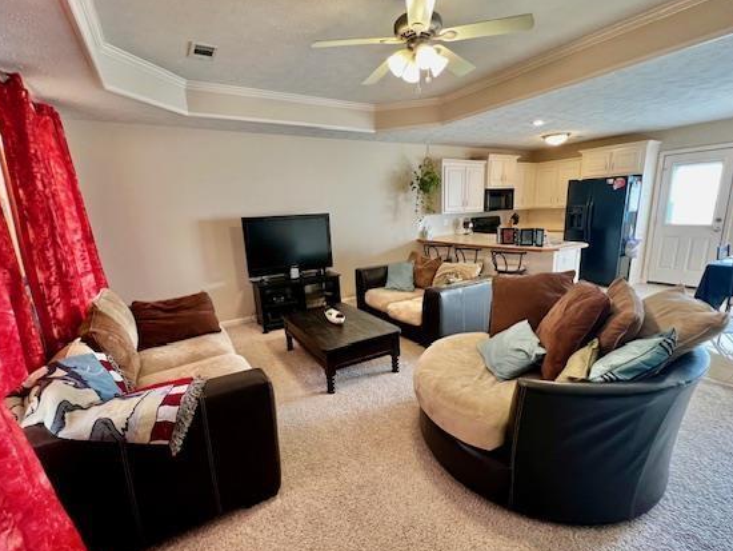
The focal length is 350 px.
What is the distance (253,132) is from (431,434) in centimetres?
393

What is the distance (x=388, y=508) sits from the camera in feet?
5.46

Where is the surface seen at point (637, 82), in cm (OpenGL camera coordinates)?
(233, 165, -305)

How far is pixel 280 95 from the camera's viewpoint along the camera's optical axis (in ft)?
12.6

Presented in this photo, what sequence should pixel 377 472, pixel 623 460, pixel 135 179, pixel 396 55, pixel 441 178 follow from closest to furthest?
pixel 623 460 < pixel 377 472 < pixel 396 55 < pixel 135 179 < pixel 441 178

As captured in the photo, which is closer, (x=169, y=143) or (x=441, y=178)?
(x=169, y=143)

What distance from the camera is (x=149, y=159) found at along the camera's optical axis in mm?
3827

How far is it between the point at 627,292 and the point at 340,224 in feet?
12.6

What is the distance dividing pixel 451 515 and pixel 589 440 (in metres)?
0.73

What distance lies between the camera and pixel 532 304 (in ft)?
7.59

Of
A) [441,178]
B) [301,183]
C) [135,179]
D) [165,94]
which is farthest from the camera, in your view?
[441,178]

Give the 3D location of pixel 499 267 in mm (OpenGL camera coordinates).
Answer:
(1721, 88, -4508)

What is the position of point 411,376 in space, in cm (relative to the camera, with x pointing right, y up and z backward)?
(38, -88, -294)

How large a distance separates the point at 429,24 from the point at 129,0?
5.76ft

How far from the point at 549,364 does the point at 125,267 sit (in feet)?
13.7

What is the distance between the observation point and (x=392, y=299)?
3.88 m

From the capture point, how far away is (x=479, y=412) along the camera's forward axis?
1.64 metres

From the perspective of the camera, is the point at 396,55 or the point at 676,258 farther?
the point at 676,258

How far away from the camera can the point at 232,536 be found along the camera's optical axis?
1551 mm

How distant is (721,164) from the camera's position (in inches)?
195

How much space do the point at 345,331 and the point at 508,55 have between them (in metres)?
2.75

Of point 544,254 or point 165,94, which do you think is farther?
point 544,254

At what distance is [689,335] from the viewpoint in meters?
1.42
